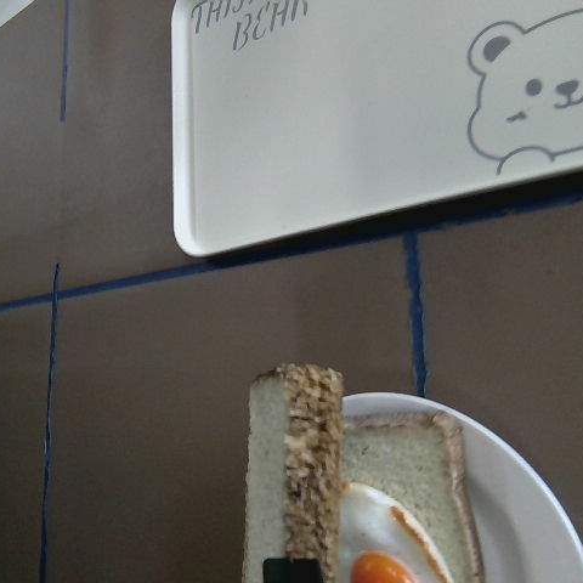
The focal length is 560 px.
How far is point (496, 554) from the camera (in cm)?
29.1
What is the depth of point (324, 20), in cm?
43.5
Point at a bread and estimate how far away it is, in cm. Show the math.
Location: (294, 446)
Opposite edges: (290, 558), (297, 367)
Apparent size = √((297 - 290)² + (558 - 367)²) = 191 px
Actual size ≈ 4.9 cm
Depth = focal length × actual size / apparent size = 560 × 4.9 / 191 = 14.4 cm
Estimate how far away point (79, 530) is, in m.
0.536
